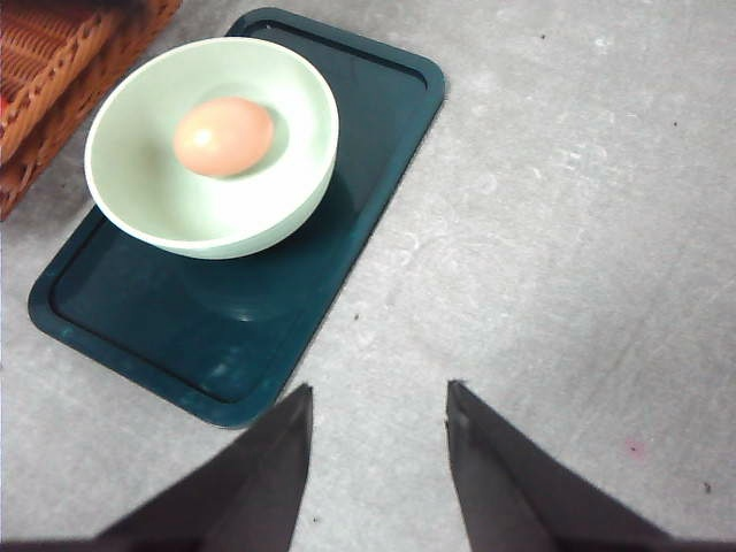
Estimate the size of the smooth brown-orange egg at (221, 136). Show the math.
Real size ≈ 5.8 cm
Opposite edges: (174, 136), (273, 136)
Size in the image = 273 - 174 = 99 px
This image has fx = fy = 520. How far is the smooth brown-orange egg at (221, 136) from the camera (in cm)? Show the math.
Distance from the camera = focal length * real size / size in the image = 520 * 5.8 / 99 = 30.5 cm
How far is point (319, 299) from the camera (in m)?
0.296
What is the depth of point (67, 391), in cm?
29.0
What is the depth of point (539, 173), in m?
0.326
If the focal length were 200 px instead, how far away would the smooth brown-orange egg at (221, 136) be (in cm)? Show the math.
Distance from the camera = focal length * real size / size in the image = 200 * 5.8 / 99 = 11.7 cm
